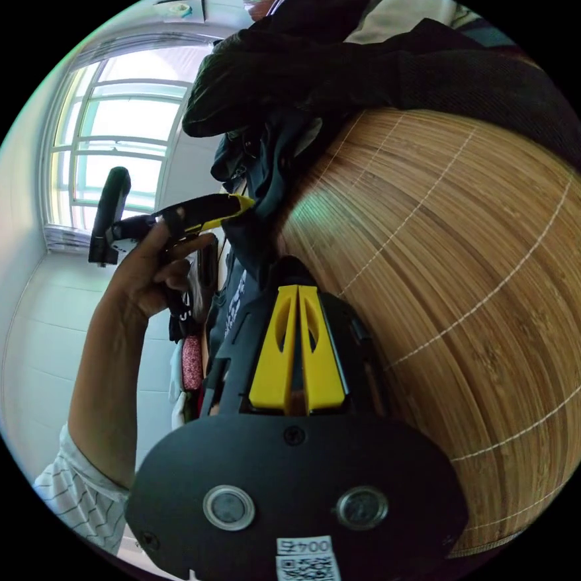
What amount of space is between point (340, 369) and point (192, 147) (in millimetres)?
2179

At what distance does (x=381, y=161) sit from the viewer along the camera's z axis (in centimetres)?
11.7

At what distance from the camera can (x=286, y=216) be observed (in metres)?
0.25

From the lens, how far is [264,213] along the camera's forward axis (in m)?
0.28

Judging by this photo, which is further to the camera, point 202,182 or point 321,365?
point 202,182

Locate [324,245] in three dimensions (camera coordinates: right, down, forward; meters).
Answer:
(0.032, -0.044, 0.172)

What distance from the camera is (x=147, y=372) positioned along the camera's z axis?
1381 mm

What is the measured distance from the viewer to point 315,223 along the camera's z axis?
189mm

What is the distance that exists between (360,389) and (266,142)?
0.32 meters

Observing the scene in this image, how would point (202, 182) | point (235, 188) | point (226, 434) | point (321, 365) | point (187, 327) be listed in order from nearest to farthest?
point (226, 434) → point (321, 365) → point (235, 188) → point (187, 327) → point (202, 182)

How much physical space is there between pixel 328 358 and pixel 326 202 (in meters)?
0.16

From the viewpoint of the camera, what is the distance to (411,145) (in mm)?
92

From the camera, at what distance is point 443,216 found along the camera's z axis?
7.8 cm

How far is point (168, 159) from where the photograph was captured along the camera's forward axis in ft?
4.48

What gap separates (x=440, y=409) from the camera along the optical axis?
6.4 centimetres

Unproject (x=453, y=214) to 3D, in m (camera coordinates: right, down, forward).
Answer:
(0.088, -0.043, 0.072)

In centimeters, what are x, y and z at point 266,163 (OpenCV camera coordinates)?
(-4.1, -20.6, 26.1)

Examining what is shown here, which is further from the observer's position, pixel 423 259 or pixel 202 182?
pixel 202 182

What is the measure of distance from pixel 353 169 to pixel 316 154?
8.4 centimetres

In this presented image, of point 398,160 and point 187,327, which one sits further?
point 187,327

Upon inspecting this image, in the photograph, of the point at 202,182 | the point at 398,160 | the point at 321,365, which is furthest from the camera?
the point at 202,182

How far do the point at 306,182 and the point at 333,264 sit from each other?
131mm

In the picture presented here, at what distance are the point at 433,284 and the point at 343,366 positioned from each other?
67 millimetres
